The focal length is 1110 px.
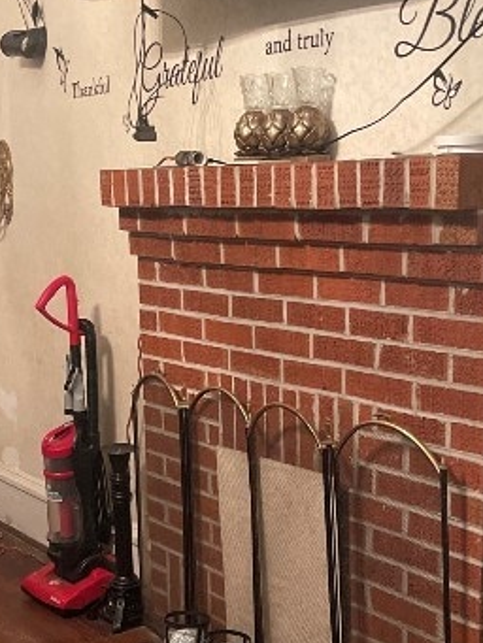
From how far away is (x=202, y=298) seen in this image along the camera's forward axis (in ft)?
9.57

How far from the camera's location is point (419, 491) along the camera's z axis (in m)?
2.32

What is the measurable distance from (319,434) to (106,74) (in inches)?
56.2

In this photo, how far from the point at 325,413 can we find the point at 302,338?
19 cm

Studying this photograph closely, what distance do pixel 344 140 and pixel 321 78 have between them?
0.15m

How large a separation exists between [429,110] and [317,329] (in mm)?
529

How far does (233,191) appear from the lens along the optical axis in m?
2.61

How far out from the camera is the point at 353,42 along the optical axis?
255 centimetres

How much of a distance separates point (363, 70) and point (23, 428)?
6.79 ft

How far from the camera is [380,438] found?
2415 millimetres

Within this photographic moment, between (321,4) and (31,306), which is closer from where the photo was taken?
(321,4)

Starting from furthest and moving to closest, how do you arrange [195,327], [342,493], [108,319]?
[108,319] > [195,327] > [342,493]

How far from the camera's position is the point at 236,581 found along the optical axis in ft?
9.22

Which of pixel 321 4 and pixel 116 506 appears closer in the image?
pixel 321 4

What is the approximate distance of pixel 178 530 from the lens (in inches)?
120

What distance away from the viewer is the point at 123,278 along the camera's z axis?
11.1ft

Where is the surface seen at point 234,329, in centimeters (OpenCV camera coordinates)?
(-2, 2, 282)

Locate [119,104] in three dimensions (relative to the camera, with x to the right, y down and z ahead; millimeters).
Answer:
(-356, -624, 3359)

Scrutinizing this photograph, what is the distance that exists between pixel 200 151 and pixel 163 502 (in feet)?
3.16

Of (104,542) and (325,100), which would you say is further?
(104,542)

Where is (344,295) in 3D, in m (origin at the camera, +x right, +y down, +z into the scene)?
(0.23, -0.06, 2.48)

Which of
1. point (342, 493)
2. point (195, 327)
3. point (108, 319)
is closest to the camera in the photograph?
point (342, 493)

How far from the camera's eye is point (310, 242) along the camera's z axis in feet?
8.23
